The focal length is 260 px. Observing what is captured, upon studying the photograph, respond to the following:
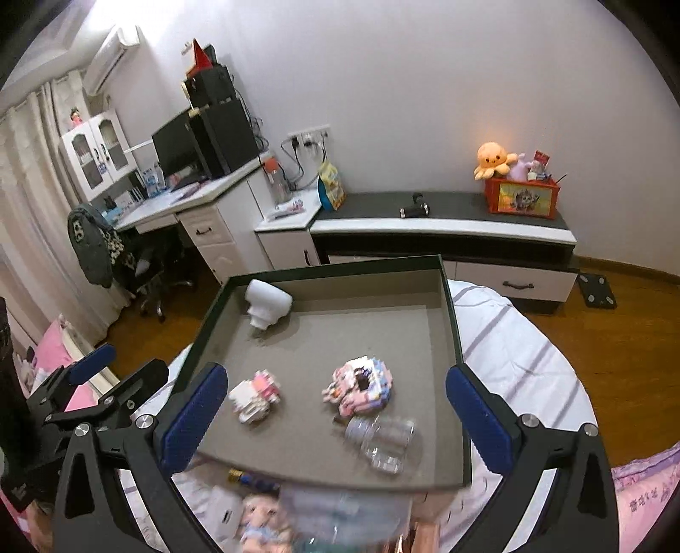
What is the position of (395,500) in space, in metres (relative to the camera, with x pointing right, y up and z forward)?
(0.037, -0.130, 0.122)

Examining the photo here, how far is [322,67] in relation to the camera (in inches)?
34.92

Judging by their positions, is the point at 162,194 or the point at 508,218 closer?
the point at 508,218

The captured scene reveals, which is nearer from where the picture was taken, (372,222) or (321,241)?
(372,222)

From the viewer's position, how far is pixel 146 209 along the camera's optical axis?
1.388 meters

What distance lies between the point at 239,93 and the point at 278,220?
78.0cm

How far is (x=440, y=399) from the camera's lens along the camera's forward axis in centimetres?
21.5

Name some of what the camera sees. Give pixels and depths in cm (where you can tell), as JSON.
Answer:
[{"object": "bed cover", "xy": [522, 353], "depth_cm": 21.6}, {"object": "pink ring", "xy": [361, 389]}, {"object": "box", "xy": [454, 340], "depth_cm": 20.6}]

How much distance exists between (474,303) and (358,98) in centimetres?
113.7

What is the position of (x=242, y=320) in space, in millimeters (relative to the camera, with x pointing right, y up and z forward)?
(-131, -41, 357)

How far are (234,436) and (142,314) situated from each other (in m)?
2.171

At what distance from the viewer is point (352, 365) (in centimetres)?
23.9

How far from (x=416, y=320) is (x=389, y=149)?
1.101 metres

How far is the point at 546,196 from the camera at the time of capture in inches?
30.21

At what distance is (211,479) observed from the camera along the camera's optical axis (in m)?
0.199

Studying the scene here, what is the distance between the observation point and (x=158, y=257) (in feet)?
5.050

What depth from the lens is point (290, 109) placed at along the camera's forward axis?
1093 mm

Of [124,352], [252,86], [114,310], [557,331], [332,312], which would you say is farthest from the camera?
[114,310]
